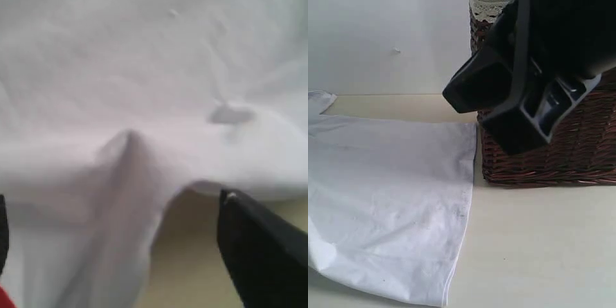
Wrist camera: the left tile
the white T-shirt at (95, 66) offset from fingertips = 0.8 centimeters left, 3.7 centimeters up, 8.6 centimeters forward
